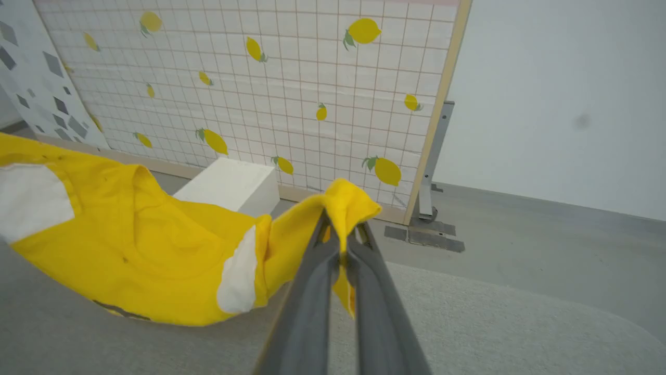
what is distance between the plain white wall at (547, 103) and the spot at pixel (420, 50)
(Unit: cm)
~43.0 centimetres

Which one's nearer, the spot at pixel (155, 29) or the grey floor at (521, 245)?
The spot at pixel (155, 29)

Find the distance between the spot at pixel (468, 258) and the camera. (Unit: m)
~0.764 metres

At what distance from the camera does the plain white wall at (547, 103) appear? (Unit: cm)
~69.5 centimetres

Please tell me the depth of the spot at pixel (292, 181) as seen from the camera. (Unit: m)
~0.891 metres

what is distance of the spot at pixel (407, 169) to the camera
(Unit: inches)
~29.0 inches

